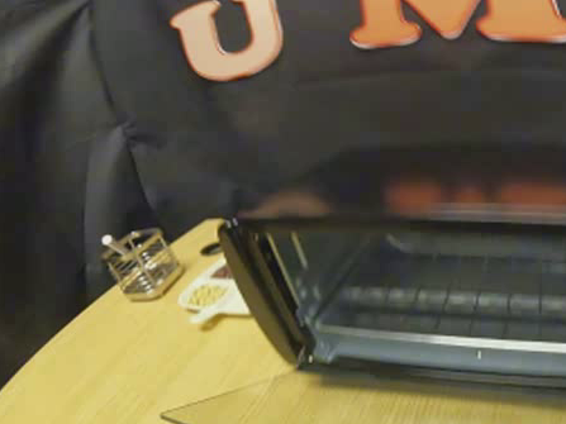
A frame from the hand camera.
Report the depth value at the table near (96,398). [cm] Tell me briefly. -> Maybe 42.7 cm.
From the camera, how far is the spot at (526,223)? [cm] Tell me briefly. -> The spot at (526,223) sits about 18.8 cm away.
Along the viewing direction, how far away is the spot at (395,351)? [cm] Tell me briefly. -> I'd estimate 29.7 cm.
